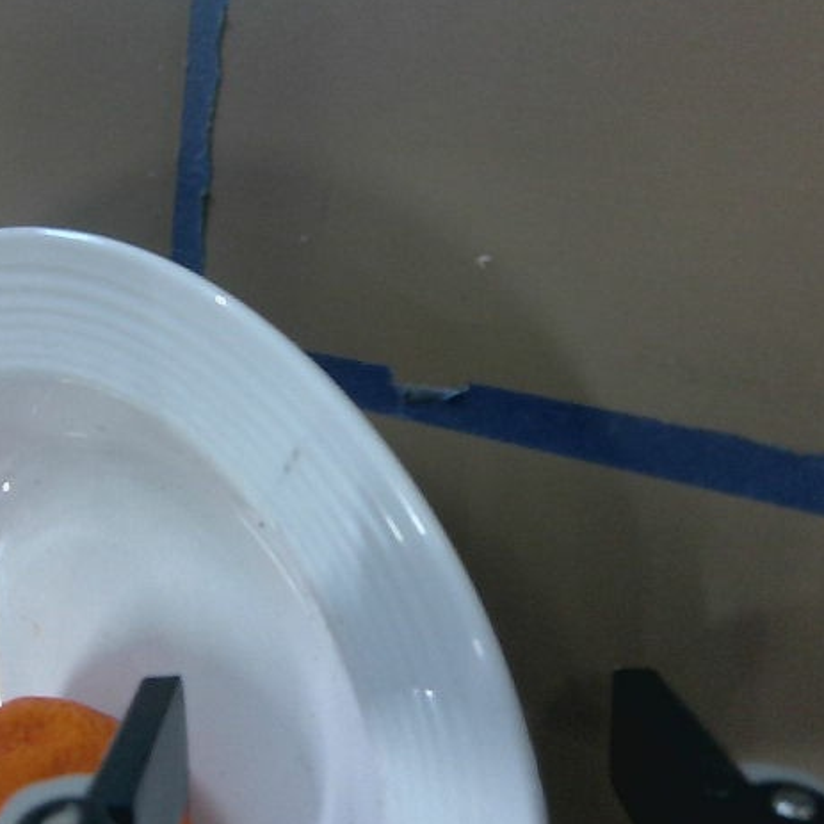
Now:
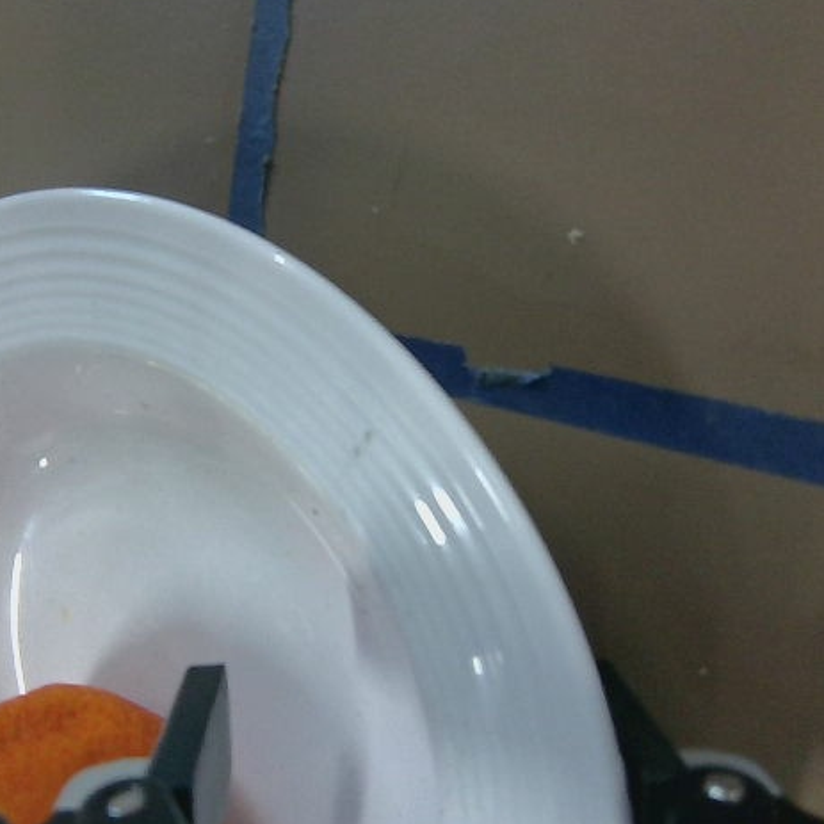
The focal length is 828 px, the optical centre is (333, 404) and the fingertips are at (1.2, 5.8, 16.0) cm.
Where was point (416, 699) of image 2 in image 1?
[355, 700]
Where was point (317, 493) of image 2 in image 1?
[256, 508]
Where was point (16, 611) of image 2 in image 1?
out of view
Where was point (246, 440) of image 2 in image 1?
[192, 460]
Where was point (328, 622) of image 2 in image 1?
[279, 628]
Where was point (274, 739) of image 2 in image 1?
[237, 742]
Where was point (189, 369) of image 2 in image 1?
[136, 396]
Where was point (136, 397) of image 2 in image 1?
[91, 422]
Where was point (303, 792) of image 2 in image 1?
[265, 793]
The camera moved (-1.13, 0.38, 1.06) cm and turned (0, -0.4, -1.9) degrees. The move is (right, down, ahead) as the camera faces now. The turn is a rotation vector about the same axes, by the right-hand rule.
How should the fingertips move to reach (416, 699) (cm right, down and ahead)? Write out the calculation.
Same point in image 1: (355, 700)
Lens distortion: small
With the camera's turn undone = (355, 700) rotated by (0, 0.4, 1.9) degrees = (351, 701)
Disparity in x = 351 - 416 = -65 px
Pixels from centre = 351 - 333 = 18 px
Depth = (focal length * move right - pixels from centre * move ahead) / disparity = (828 * (-1.13) - 18 * 1.06) / (-65) = (-935.64 - 19.08) / (-65) = -954.72 / (-65) = 14.7 cm
Right of the camera = (x - centre x) * depth / focal length = (416 - 333) * 14.7 / 828 = 1.5 cm
Down from the camera = (y - centre y) * depth / focal length = (699 - 404) * 14.7 / 828 = 5.2 cm
From the fingertips = (right, down, depth) - fingertips = (1.5, 5.2, 14.7) - (1.2, 5.8, 16.0) = (0.3, -0.6, -1.3) cm
Between the fingers? yes
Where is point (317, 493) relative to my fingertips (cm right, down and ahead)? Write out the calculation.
Same point in image 1: (256, 508)
Lens distortion: small
With the camera's turn undone = (256, 508) rotated by (0, 0.4, 1.9) degrees = (258, 505)
Disparity in x = 258 - 317 = -59 px
Pixels from centre = 258 - 333 = -75 px
Depth = (focal length * move right - pixels from centre * move ahead) / disparity = (828 * (-1.13) - (-75) * 1.06) / (-59) = (-935.64 - (-79.5)) / (-59) = -856.14 / (-59) = 14.5 cm
Right of the camera = (x - centre x) * depth / focal length = (317 - 333) * 14.5 / 828 = -0.3 cm
Down from the camera = (y - centre y) * depth / focal length = (493 - 404) * 14.5 / 828 = 1.6 cm
From the fingertips = (right, down, depth) - fingertips = (-0.3, 1.6, 14.5) - (1.2, 5.8, 16.0) = (-1.5, -4.2, -1.5) cm
Between the fingers? no
